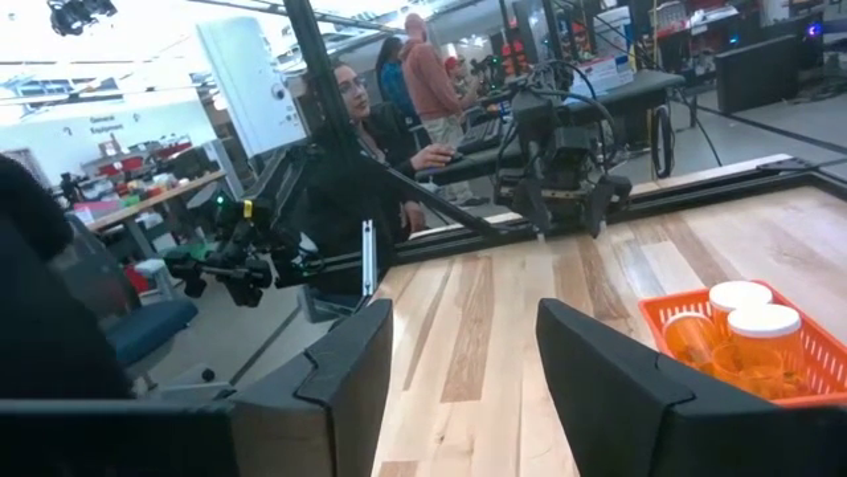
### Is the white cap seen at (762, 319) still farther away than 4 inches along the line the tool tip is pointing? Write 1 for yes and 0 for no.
1

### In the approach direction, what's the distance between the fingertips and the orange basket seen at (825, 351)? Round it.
17 centimeters

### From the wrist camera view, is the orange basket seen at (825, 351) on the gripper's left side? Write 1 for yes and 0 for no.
0

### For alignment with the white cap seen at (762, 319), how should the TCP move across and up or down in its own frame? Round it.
Right by 25 centimeters, down by 12 centimeters

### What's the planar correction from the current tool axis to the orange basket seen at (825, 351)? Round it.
Right by 29 centimeters, down by 13 centimeters

